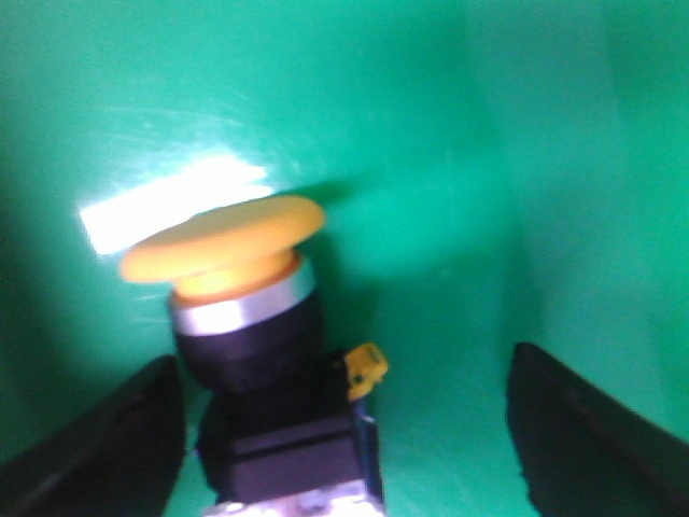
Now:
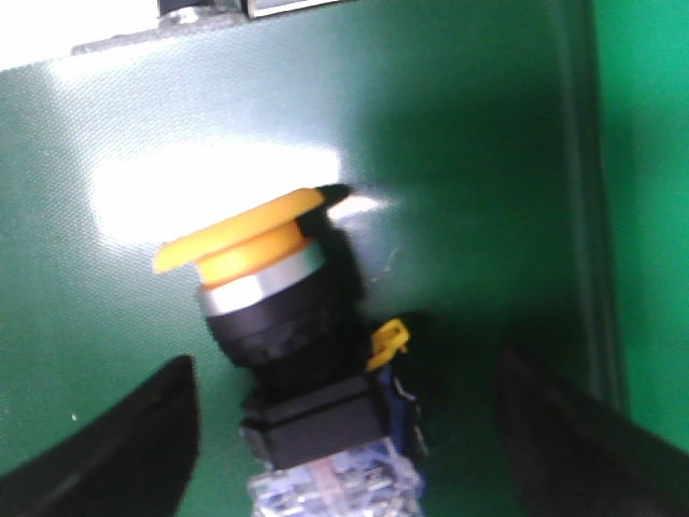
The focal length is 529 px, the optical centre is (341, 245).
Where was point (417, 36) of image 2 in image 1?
out of view
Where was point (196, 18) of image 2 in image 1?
out of view
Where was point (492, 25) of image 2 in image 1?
out of view
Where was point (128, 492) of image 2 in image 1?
on the gripper
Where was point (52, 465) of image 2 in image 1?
on the gripper
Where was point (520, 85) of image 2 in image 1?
out of view
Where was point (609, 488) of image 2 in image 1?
on the gripper
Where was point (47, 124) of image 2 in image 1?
out of view
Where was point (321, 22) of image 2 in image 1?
out of view
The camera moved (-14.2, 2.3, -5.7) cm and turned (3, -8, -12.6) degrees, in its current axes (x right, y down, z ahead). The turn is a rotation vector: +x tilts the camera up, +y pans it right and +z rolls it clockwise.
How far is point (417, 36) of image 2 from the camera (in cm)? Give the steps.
In image 1: out of view, so can't triangulate
Depth by eye ≈ 12.4 cm
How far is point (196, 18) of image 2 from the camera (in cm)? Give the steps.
In image 1: out of view, so can't triangulate
Depth by eye ≈ 13.6 cm
